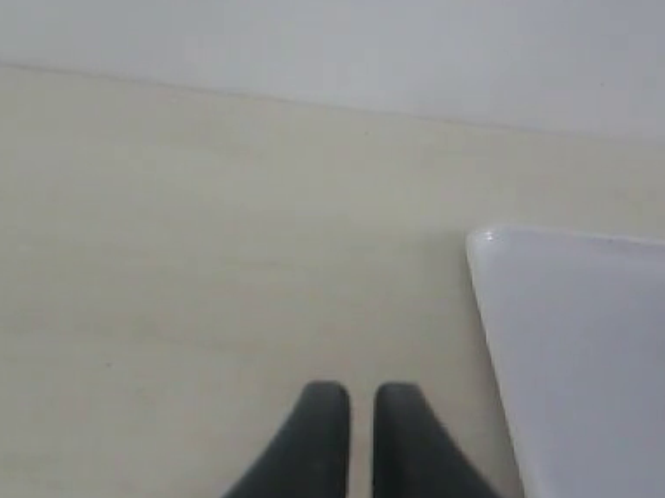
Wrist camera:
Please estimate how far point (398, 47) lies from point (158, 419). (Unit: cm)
39.3
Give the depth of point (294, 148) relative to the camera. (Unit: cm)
62.5
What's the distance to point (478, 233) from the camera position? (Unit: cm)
54.8
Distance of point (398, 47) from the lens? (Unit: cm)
67.3
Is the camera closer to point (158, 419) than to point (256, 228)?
yes
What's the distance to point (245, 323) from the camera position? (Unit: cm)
44.8
